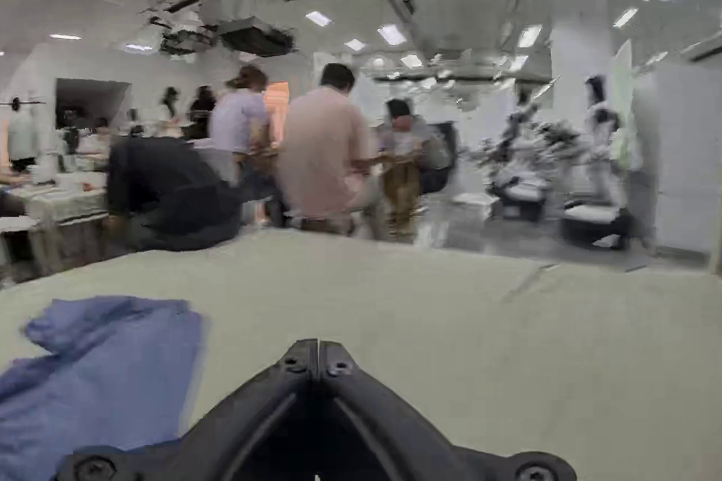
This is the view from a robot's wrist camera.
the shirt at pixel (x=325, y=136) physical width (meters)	0.4
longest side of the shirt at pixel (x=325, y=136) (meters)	0.6
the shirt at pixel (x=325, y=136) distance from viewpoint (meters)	1.5
